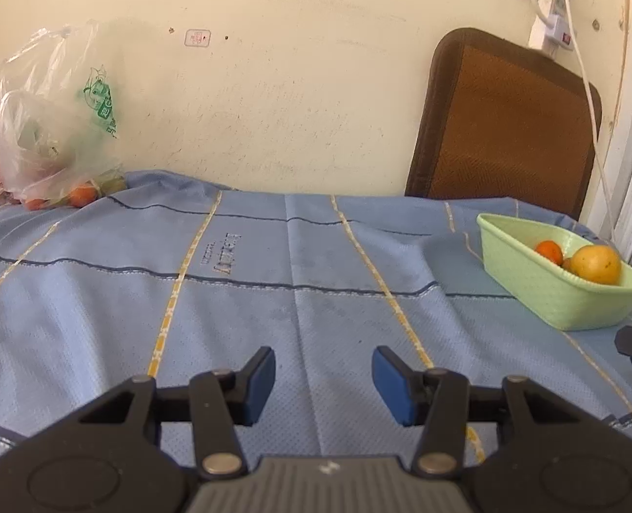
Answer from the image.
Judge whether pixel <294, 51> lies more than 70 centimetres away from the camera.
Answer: Nope.
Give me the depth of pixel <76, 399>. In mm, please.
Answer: ~135 millimetres.
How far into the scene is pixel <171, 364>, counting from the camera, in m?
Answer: ~0.174 metres.
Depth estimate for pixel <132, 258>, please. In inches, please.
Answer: ~10.5 inches.
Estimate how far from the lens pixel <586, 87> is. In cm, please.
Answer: ~37.1 centimetres.
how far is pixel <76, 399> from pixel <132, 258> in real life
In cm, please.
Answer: ~15.1 centimetres.
